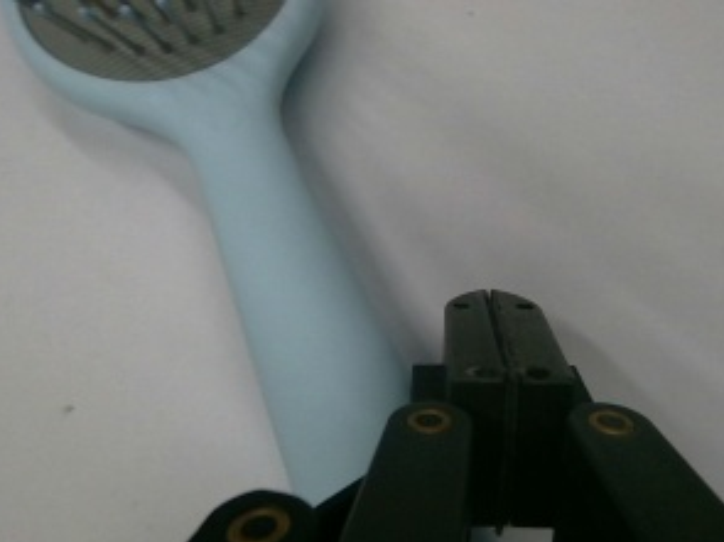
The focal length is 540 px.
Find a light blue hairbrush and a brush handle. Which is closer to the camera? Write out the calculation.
Light blue hairbrush: at (175, 67), depth ≈ 11.9 cm
Brush handle: at (332, 369), depth ≈ 8.4 cm
Depths: 8.4 < 11.9
Closer: brush handle
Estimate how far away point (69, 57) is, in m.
0.119
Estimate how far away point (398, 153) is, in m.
0.131
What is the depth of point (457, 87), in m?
0.136
